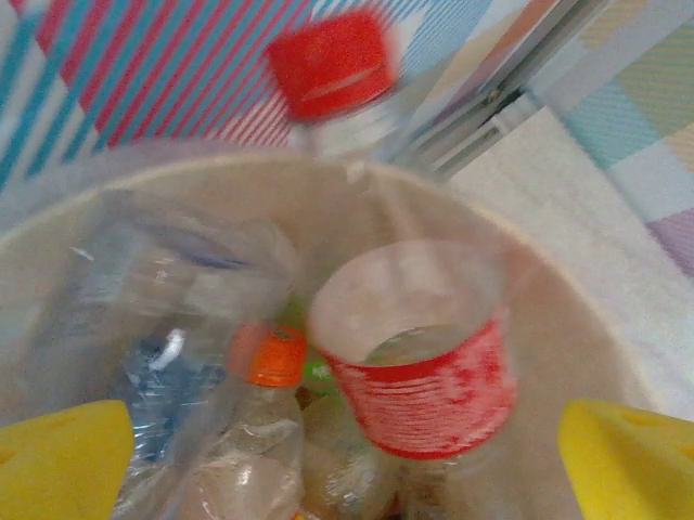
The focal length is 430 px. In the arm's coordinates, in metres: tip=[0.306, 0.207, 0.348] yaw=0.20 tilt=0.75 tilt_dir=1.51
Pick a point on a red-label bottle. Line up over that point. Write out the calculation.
Red-label bottle: pixel (418, 368)
Spot straight below the gripper: (259, 386)
Gap right in the image ≈ 0.027 m
Gap up in the image ≈ 0.012 m
Image right, in the arm's axes = (cos(yaw), sin(yaw)) = (cos(0.20), sin(0.20)) = (0.980, 0.199)
Image up, in the arm's axes = (-sin(yaw), cos(yaw)) = (-0.199, 0.980)
Move = gap right × image right + gap up × image up = 0.027 × (0.980, 0.199) + 0.012 × (-0.199, 0.980) = (0.024, 0.017) m
Goal = tip + move = (0.306, 0.207) + (0.024, 0.017) = (0.330, 0.224) m
Length of the move = √(0.024² + 0.017²) = 0.029 m
Lined up already (within 0.02 m)? 0.029 ≥ 0.02, so no
